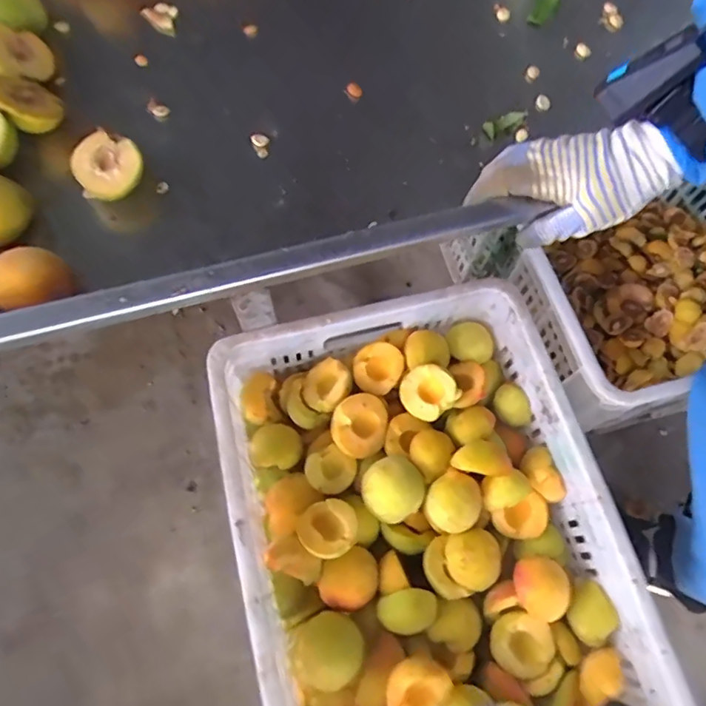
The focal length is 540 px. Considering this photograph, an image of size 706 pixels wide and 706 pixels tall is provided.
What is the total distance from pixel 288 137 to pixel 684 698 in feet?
2.002

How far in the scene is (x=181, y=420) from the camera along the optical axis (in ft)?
2.554

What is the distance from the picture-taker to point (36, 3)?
0.517 meters

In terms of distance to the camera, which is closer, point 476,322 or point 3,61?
point 3,61

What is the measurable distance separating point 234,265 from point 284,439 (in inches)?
10.34

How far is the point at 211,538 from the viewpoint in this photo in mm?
725

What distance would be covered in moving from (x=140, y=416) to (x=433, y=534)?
0.452m

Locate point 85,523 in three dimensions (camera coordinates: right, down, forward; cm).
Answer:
(-35.3, 22.5, 70.8)

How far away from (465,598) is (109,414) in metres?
0.547

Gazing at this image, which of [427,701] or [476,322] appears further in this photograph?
[476,322]

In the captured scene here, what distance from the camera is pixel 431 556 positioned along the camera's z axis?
0.559 m

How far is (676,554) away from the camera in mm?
598

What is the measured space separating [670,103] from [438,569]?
45.3cm

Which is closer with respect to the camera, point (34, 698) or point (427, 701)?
point (427, 701)

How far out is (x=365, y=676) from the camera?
0.525 m

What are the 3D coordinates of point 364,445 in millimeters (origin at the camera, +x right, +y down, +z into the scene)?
(12, 101, 582)

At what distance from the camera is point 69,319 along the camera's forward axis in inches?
15.22

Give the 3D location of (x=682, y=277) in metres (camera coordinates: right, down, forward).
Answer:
(0.434, -0.099, 0.707)

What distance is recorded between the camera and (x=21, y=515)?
0.719 meters

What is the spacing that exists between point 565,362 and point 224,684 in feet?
1.881

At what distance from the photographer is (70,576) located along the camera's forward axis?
67.7 cm

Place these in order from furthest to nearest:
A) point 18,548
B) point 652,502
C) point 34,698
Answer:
1. point 652,502
2. point 18,548
3. point 34,698

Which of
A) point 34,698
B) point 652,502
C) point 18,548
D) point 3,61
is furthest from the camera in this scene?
point 652,502
